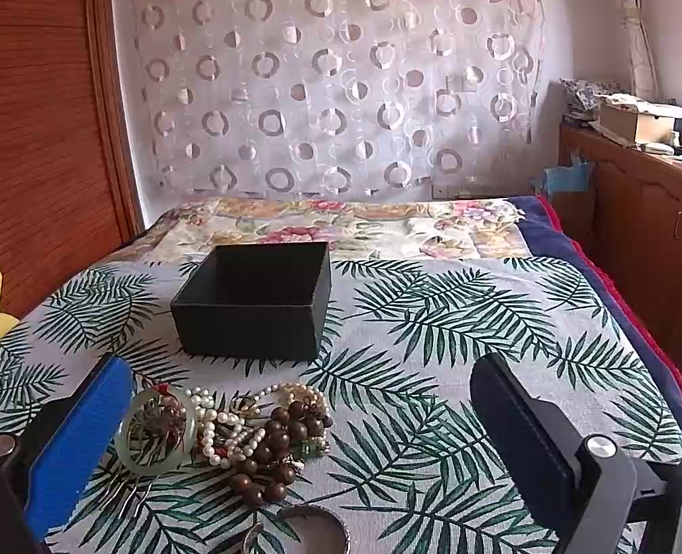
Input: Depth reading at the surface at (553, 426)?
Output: 7.6cm
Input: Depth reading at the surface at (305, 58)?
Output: 192.9cm
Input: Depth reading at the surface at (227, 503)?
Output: 22.8cm
